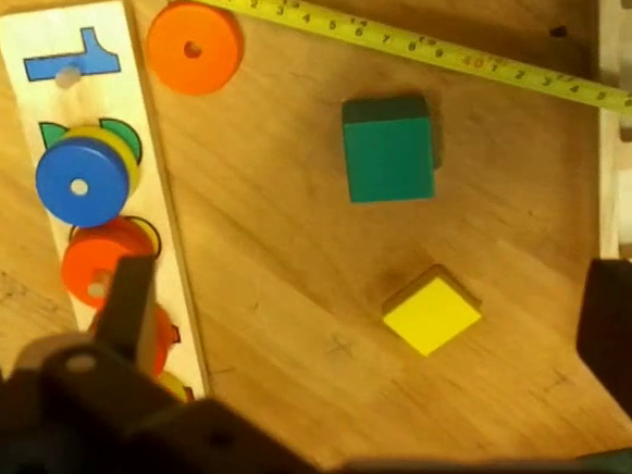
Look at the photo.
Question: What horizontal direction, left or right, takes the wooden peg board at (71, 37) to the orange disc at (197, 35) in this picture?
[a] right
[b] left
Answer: a

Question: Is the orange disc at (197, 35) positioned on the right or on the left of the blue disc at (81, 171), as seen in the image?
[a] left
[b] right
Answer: b

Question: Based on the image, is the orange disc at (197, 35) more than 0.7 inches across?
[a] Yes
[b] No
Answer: a

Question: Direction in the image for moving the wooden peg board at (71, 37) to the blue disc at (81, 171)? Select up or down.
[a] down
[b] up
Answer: a

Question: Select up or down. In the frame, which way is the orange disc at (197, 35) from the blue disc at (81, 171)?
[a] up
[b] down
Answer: a

